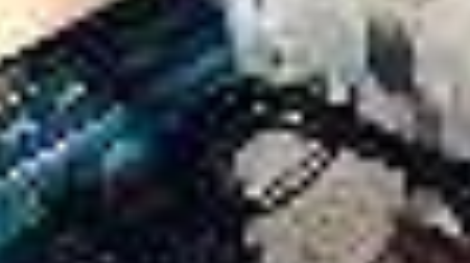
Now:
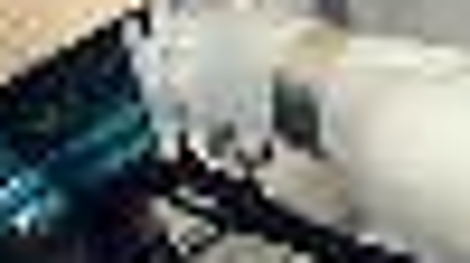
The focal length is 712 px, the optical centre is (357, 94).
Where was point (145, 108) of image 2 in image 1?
[233, 49]
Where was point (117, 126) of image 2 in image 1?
[204, 67]
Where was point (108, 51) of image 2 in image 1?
out of view
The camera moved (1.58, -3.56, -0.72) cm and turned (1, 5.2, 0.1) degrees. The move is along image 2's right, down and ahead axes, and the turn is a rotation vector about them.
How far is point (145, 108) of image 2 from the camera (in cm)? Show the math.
Same point in image 1: (233, 49)
Lens distortion: small
Without the rotation = (233, 49) rotated by (-1, -5.2, -0.1) degrees = (165, 61)
Shift in y = 61 - 108 = -47 px
Pixels from centre = 61 - 94 = -33 px
Depth = (focal length · move down - pixels from centre · move ahead) / shift = (712 · (-3.56) - (-33) · (-0.72)) / (-47) = (-2534.72 - 23.76) / (-47) = -2558.48 / (-47) = 54.4 cm
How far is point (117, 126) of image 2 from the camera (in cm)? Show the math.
Same point in image 1: (204, 67)
Lens distortion: too large to triangulate
Depth by eye ≈ 53.1 cm
